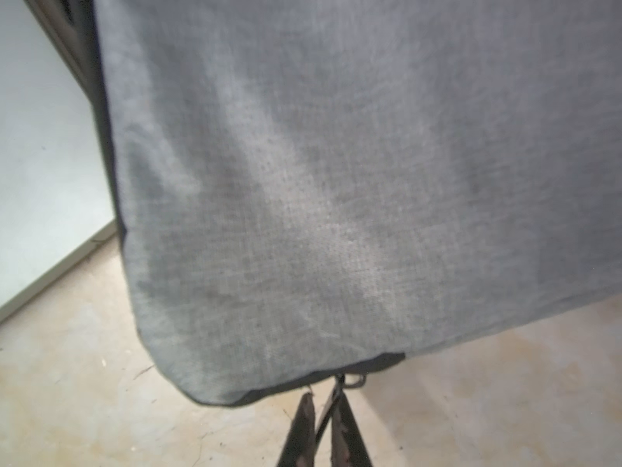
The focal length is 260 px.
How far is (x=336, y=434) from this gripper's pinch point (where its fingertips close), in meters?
0.023

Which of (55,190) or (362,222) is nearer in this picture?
(362,222)

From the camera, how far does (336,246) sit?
0.263 feet

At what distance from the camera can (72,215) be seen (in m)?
0.116

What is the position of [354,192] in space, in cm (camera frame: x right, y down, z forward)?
(1.3, -1.2, 7.9)

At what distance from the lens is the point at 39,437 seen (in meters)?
0.127

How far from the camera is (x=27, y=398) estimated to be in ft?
0.418

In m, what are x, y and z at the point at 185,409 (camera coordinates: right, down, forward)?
(-0.058, 0.076, 0.122)

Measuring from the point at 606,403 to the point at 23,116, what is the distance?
281mm

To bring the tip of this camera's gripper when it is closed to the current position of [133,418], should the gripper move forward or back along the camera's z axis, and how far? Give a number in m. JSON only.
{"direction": "forward", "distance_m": 0.031}

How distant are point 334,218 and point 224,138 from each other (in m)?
0.038

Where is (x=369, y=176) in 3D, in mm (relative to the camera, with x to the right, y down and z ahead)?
(18, -16, 79)

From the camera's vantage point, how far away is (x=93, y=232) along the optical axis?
115mm

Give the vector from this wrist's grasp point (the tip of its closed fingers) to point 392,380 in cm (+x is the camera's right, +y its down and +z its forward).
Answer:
(3.1, 0.8, 2.1)

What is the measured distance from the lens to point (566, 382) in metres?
0.109

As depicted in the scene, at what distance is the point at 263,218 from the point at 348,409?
5.9 cm

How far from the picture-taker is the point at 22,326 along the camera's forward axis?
0.126m

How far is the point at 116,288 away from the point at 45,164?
0.056 m

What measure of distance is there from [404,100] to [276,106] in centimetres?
3.8

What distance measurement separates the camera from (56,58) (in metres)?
0.117

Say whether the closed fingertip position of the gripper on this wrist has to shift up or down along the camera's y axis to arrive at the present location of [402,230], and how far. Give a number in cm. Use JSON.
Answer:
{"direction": "up", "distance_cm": 5.5}

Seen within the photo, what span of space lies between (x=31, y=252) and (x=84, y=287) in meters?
0.023

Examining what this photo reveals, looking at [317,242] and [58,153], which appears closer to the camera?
[317,242]

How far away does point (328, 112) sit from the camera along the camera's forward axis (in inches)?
3.10

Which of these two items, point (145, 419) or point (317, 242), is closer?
point (317, 242)
